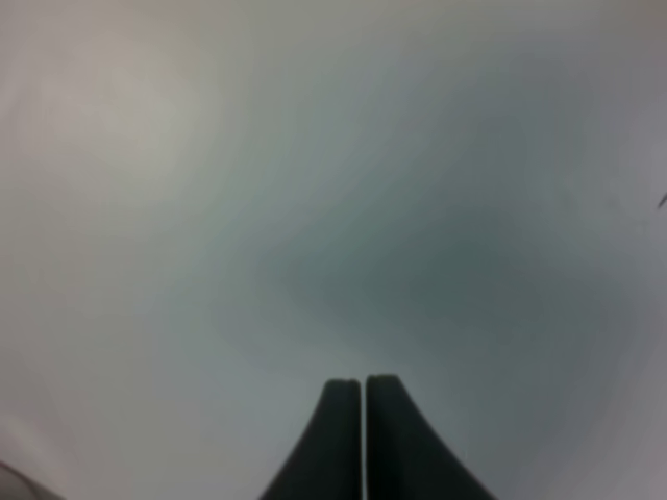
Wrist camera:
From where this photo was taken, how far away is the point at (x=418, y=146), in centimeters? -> ~24.2 cm
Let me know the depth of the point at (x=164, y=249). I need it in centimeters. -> ~24.2 cm
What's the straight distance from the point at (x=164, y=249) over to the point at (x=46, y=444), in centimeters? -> ~9.2 cm
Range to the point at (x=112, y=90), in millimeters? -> ~228 mm
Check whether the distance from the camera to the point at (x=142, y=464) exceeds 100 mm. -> yes
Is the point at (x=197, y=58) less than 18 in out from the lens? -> yes
